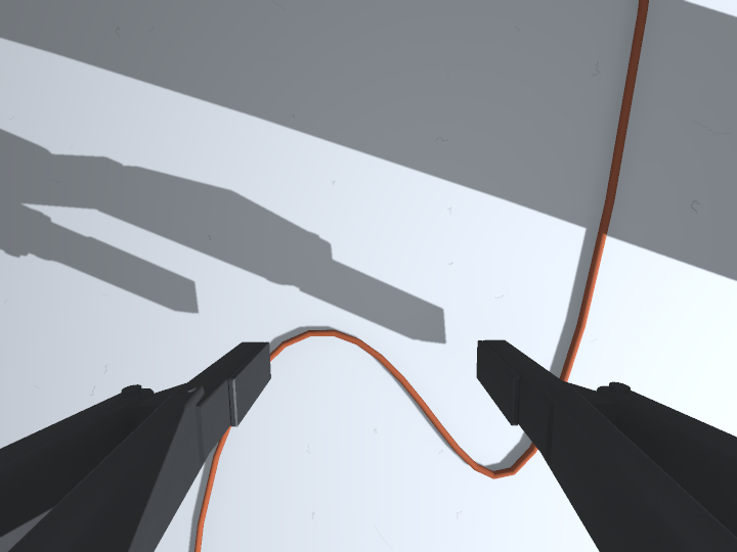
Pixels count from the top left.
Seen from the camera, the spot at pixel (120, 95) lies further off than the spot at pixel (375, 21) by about 26 millimeters.
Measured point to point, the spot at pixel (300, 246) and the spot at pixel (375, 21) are 109 millimeters apart.
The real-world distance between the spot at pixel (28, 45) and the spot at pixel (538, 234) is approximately 290 millimeters.
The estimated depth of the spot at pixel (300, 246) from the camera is 165 millimeters.
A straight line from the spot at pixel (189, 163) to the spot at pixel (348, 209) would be 89 millimeters long.
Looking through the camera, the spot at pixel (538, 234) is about 145 millimeters away.
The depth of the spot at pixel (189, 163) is 172 millimeters.
